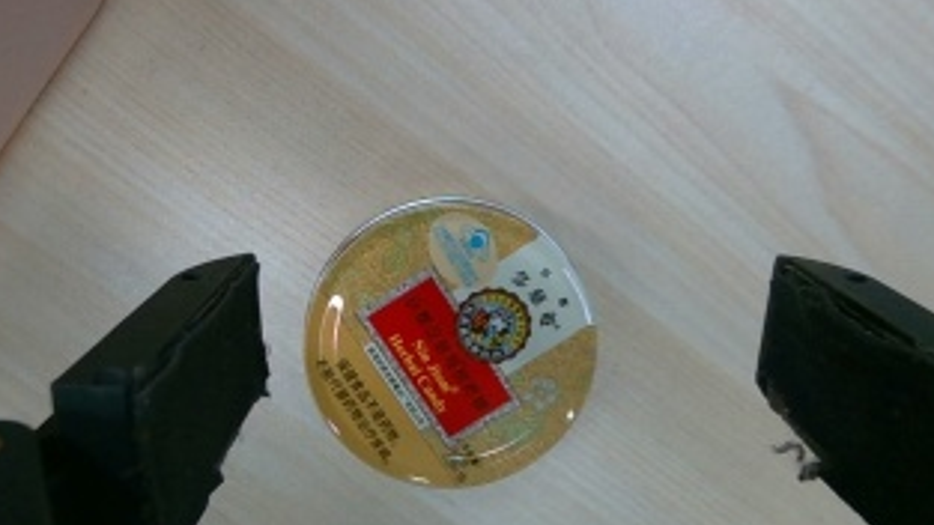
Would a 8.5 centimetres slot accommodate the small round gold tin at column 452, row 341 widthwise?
Yes
